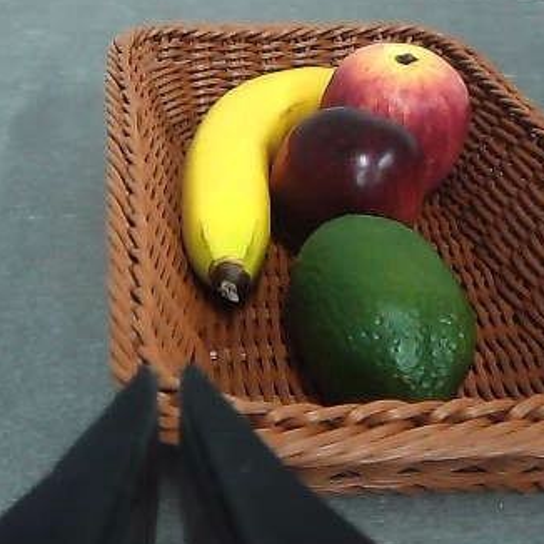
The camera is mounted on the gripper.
**so is the dark red fruit at pixel <349, 164> left of the tool tip or what
Format: JSON**
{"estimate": false}

**10 inches forward along the gripper axis — would that still leave it short of the dark red fruit at pixel <349, 164>? Format: JSON**
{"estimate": false}

**left/right distance from the fingertips to the banana at pixel <231, 174>
Give it in inches. Format: JSON Positive means right.**
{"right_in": 1.0}

**Distance between end-effector fingertips and the brown basket at pixel <174, 304>? Give it in inches. Format: JSON**
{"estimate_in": 5.5}

**Along the gripper's forward direction, how far do the fingertips have left to the banana at pixel <231, 174>? Give it in inches. Format: JSON**
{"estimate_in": 7.6}

